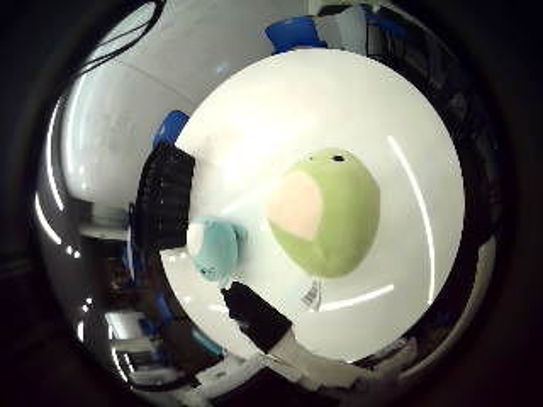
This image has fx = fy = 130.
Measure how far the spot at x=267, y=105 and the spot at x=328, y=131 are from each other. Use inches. Best guess: 7.3 in.
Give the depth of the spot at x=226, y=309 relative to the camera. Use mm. 236 mm, roughly.
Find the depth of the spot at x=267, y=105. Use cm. 28.2 cm from the camera.
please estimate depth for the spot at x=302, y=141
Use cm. Its depth is about 21.8 cm.
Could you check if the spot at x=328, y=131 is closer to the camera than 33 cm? yes
